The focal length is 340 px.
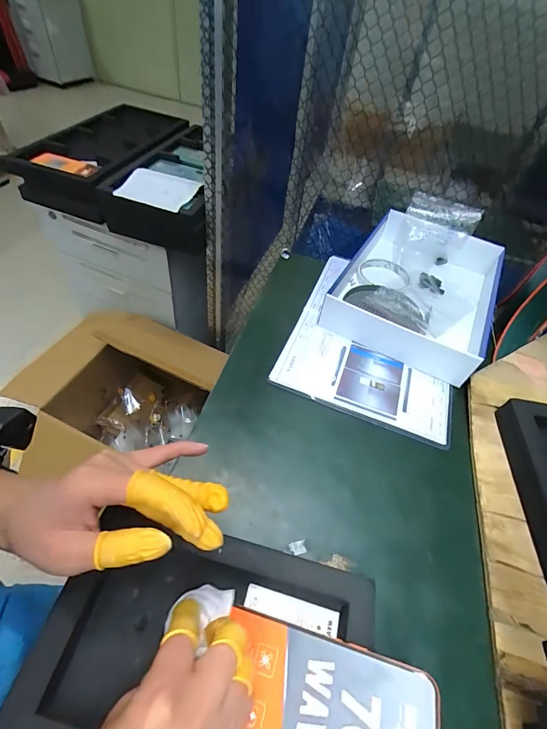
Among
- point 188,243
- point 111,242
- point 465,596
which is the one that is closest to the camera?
point 465,596

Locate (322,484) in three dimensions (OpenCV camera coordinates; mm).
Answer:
(48, 116, 333)

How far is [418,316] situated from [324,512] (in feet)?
0.988

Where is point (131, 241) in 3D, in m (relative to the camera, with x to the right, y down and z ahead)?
(-0.372, -0.321, 0.899)

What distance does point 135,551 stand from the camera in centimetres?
19.6

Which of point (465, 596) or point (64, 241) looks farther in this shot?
point (64, 241)

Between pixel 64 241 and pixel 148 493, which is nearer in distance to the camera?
pixel 148 493

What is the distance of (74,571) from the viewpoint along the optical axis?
19.8 cm

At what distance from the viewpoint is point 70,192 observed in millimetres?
863

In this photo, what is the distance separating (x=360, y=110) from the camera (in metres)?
0.561

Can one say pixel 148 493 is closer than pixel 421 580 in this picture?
Yes

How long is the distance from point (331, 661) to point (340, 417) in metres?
0.208

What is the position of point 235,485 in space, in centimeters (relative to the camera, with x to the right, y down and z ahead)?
(-3.7, 11.9, 33.7)

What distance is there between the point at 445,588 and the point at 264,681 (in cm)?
16.3

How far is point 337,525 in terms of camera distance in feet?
1.015

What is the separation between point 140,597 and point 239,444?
15.4 centimetres

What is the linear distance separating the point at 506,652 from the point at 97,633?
29.9 cm

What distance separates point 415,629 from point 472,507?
121 millimetres

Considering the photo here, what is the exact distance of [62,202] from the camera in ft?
2.936

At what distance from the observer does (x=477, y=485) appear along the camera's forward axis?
343 millimetres

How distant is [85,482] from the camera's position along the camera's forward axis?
20.1 cm

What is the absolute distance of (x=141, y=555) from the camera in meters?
0.197

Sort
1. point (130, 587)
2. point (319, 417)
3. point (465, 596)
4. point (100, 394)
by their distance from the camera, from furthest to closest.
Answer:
point (100, 394) > point (319, 417) > point (465, 596) > point (130, 587)
